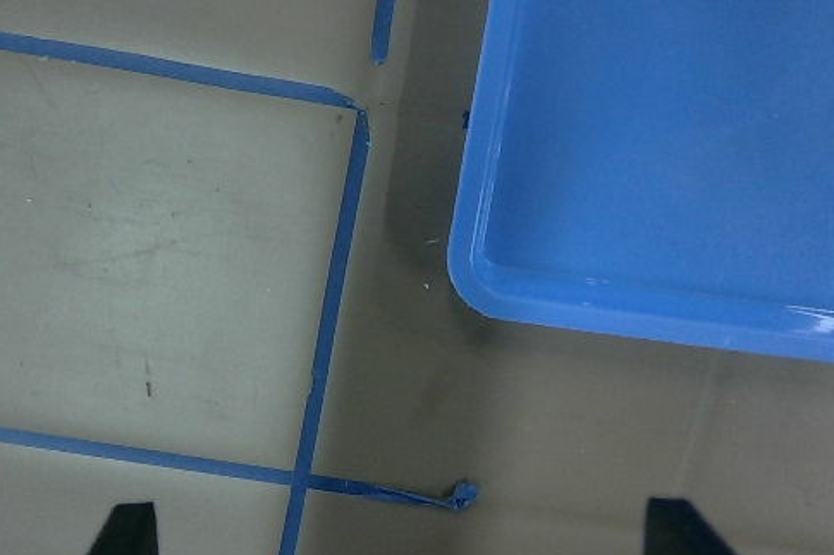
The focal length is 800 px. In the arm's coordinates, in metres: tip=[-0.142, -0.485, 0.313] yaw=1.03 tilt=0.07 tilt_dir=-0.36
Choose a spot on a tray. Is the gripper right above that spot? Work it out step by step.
Tray: at (700, 117)
Spot straight below the gripper: (357, 225)
Gap right in the image ≈ 0.200 m
Gap up in the image ≈ 0.062 m
Image right, in the arm's axes = (cos(yaw), sin(yaw)) = (cos(1.03), sin(1.03)) = (0.515, 0.857)
Image up, in the arm's axes = (-sin(yaw), cos(yaw)) = (-0.857, 0.515)
Move = gap right × image right + gap up × image up = 0.200 × (0.515, 0.857) + 0.062 × (-0.857, 0.515) = (0.050, 0.203) m
Goal = tip + move = (-0.142, -0.485) + (0.050, 0.203) = (-0.092, -0.282) m
Distance to move = √(0.050² + 0.203²) = 0.209 m
Lined up (within 0.02 m)? 0.209 ≥ 0.02, so no
